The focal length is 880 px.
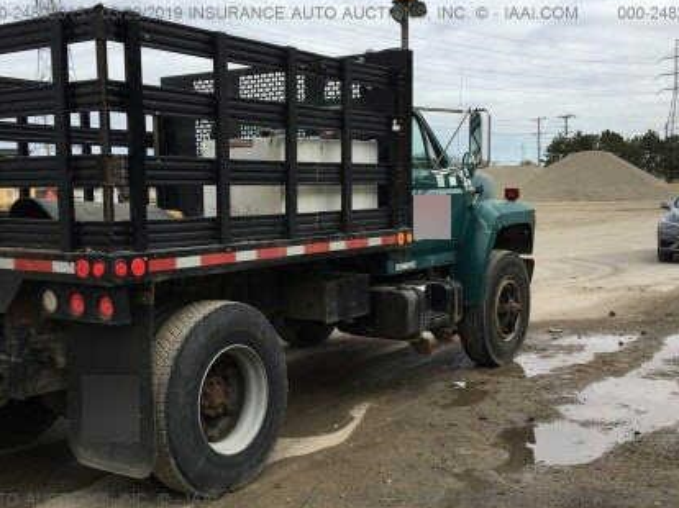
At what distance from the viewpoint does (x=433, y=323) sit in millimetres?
7109

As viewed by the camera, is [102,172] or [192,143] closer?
[102,172]

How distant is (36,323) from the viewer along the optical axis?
462cm

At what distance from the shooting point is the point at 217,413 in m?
4.96

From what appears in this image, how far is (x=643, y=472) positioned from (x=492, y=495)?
1013 millimetres

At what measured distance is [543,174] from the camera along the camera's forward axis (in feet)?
221

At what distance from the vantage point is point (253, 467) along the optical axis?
4965 millimetres

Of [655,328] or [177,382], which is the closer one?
[177,382]

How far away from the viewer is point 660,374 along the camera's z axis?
25.5 feet

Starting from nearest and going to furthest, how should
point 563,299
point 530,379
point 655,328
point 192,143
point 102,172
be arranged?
1. point 102,172
2. point 192,143
3. point 530,379
4. point 655,328
5. point 563,299

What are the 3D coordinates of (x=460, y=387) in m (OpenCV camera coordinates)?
(0.99, 1.10, 7.26)

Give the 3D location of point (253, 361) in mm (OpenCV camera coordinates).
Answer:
(-501, 624, 5063)

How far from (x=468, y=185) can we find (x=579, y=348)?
229 centimetres

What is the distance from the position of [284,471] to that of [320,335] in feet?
11.7

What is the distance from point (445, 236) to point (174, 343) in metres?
3.49

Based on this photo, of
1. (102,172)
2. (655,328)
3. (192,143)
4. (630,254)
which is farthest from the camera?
(630,254)

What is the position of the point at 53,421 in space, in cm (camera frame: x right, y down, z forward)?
(-201, 118, 603)

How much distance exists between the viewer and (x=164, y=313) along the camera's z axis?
15.4 ft

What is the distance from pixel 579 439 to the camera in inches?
230

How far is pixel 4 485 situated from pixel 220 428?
1341 millimetres

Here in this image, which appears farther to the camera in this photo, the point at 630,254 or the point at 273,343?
the point at 630,254

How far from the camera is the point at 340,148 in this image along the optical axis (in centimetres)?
599

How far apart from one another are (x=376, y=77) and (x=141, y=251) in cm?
269
